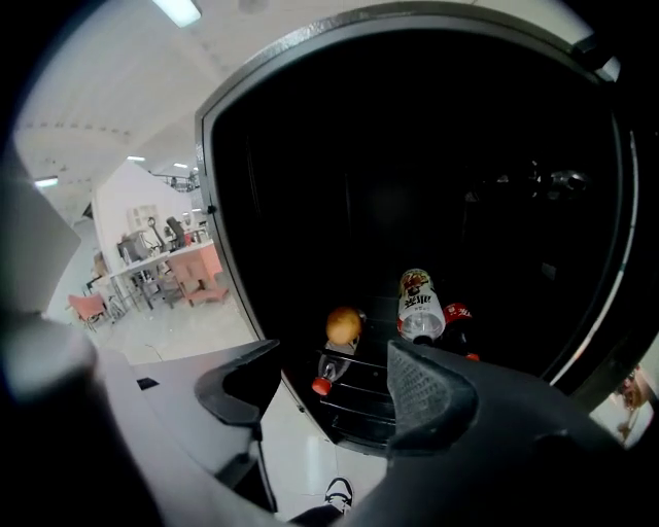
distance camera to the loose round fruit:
0.264 m
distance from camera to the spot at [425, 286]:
0.280 m
